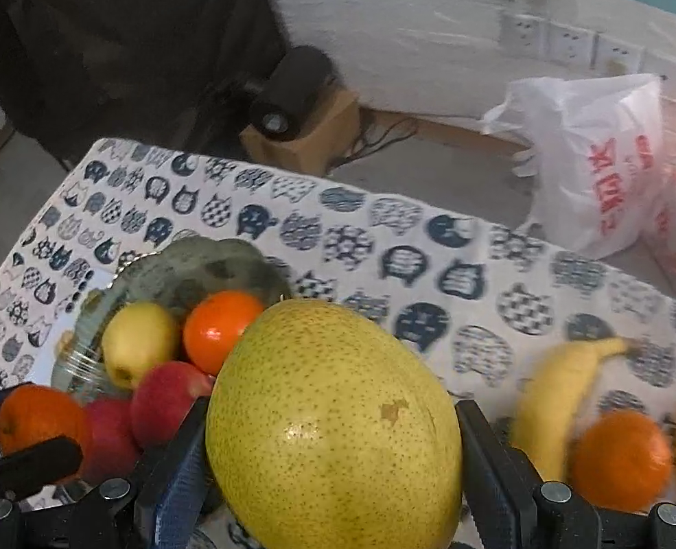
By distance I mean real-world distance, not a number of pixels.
Point column 583, row 521 and point column 375, row 431 are 1.8 in apart.
Point column 117, row 318 sits 12.2 in from the camera.
The camera is separated from point column 177, row 293 by 15.2 in.
Point column 583, row 521 has a depth from the camera of 2.3 in.
The picture puts point column 51, row 475 at a depth of 4.8 in.
The distance between the lens and point column 196, row 239 is 14.2 in.
The distance from the camera to point column 673, row 320 is 9.2 in.
The range from the camera to point column 375, row 431 is 3.0 in.
